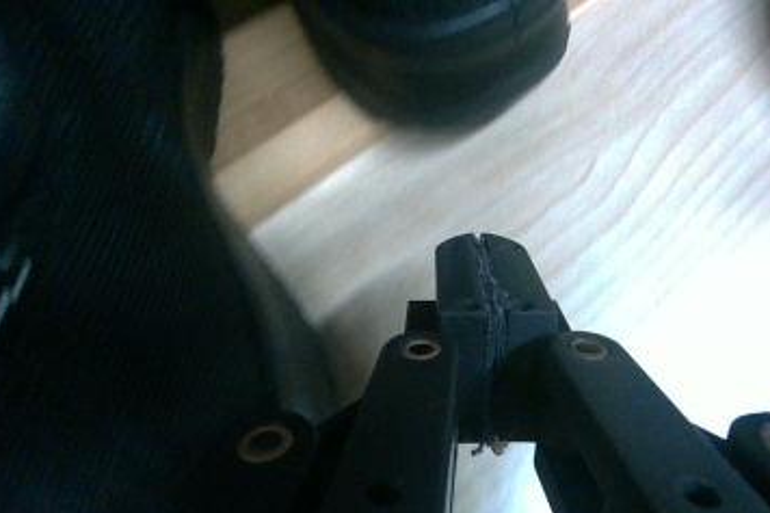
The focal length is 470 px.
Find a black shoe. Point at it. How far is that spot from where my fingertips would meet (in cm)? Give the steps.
Where the fingertips would meet: pixel (472, 291), depth ~ 11.4 cm
Black shoe: pixel (433, 59), depth ~ 13.6 cm
Forward = object depth - fingertip depth = 13.6 - 11.4 = 2.2 cm
Right of the fingertips ~ -0.9 cm
Down from the fingertips ~ -6.6 cm
Straight-line distance = sqrt(forward**2 + right**2 + down**2) = sqrt(2.2**2 + (-0.9)**2 + (-6.6)**2) = 7.0 cm
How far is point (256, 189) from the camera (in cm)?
16.6
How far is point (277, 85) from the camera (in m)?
0.182
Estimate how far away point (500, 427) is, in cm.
8.5
